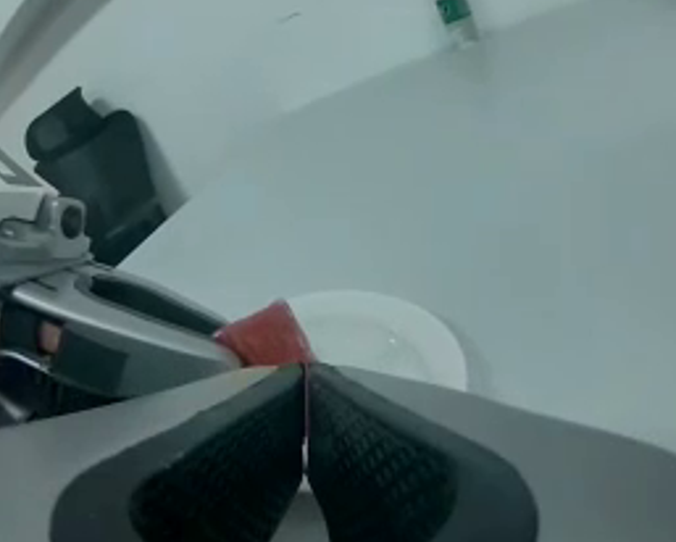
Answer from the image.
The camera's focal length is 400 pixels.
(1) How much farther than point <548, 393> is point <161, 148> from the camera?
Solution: Around 1113 mm
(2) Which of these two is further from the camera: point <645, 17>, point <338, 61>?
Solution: Point <338, 61>
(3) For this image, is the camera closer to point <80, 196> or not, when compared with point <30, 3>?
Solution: No
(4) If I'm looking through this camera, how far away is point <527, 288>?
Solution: Around 217 mm
